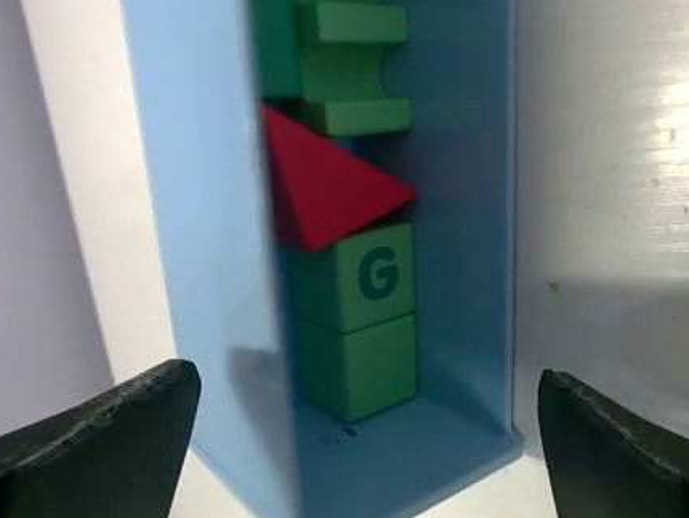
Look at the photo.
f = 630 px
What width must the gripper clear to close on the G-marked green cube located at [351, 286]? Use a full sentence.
In reality, the G-marked green cube located at [351, 286] is 0.028 m wide.
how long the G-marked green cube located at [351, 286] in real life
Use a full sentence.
Along its longest axis, the G-marked green cube located at [351, 286] measures 0.039 m.
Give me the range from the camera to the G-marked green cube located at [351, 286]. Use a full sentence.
The depth at the G-marked green cube located at [351, 286] is 0.185 m.
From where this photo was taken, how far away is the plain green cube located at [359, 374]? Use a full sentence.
The photo places the plain green cube located at [359, 374] at a depth of 0.194 m.
